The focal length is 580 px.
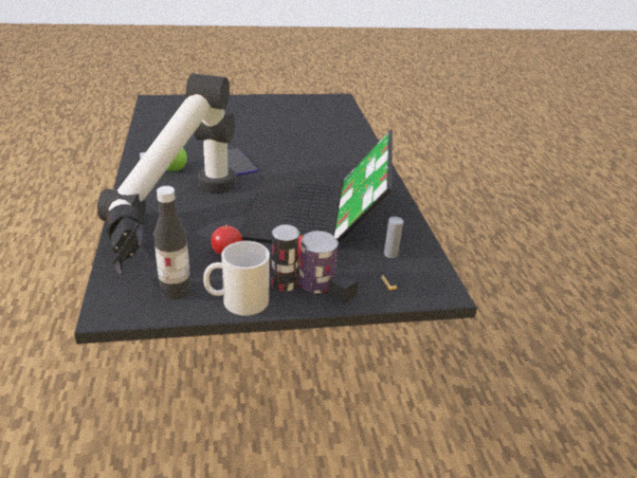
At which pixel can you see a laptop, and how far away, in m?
(321, 198), 1.495 m

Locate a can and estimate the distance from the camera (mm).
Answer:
(317, 261), 1144 mm

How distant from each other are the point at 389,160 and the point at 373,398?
79.5cm

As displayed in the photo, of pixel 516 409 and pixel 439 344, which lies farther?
pixel 439 344

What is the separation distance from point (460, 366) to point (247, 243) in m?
1.059

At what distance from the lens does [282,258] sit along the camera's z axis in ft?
3.747

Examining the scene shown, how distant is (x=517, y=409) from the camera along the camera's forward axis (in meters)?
1.774

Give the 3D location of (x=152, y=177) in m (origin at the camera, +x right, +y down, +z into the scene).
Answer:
(-0.381, -0.140, 1.330)

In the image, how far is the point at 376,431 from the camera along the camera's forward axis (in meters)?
1.676

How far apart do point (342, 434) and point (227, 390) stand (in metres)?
0.374

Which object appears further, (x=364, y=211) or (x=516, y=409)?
(x=516, y=409)

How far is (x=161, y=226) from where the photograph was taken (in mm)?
1071

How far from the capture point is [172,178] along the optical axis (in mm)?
1567

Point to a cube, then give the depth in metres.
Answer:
(342, 287), 1.149 metres

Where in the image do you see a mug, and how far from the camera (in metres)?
[243, 282], 1.082 metres

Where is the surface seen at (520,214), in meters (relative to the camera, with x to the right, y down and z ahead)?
(0.951, -0.114, 2.753)

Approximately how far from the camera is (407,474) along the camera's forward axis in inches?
61.57

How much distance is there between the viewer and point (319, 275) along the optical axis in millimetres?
1163

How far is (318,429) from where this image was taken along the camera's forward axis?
5.478ft

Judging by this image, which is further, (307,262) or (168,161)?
(168,161)

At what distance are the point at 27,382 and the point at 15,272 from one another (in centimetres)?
59.3
